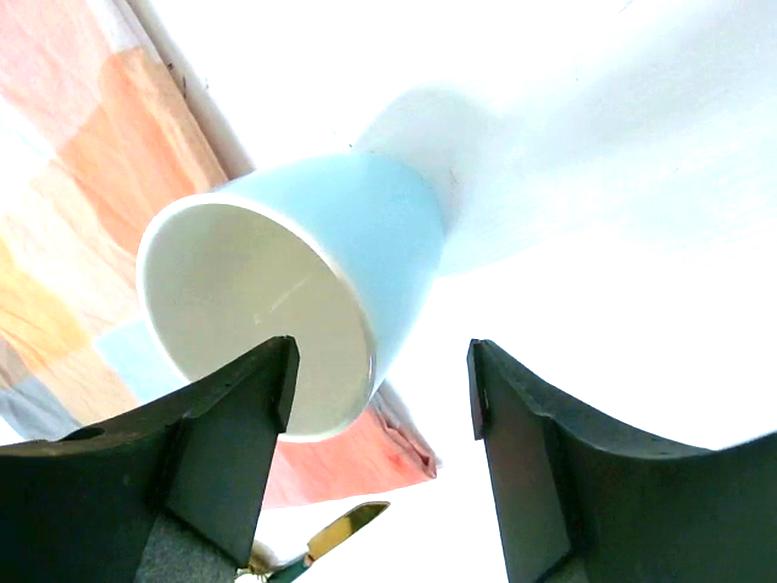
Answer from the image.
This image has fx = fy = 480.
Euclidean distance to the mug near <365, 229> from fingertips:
3.9 centimetres.
